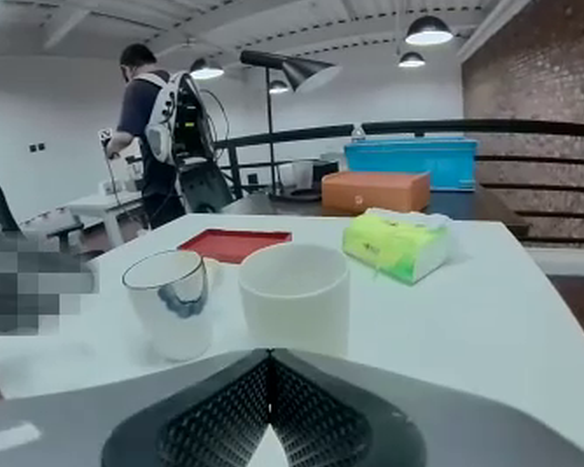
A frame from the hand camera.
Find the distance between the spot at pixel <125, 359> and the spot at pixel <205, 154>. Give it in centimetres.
115.6
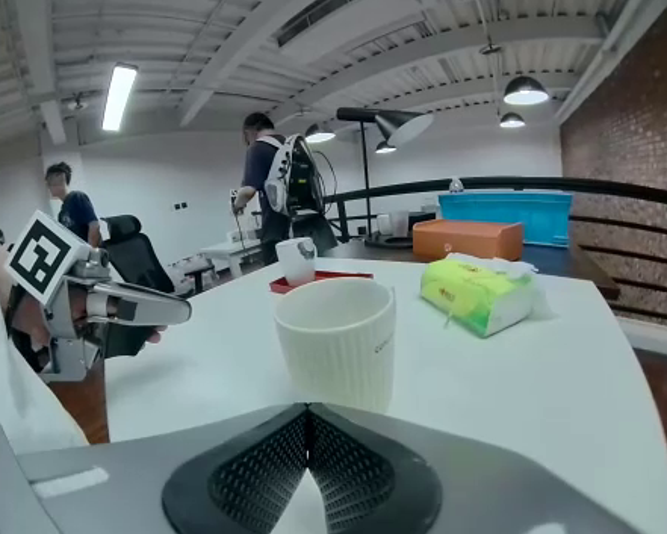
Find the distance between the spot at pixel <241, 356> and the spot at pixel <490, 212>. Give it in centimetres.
73.9
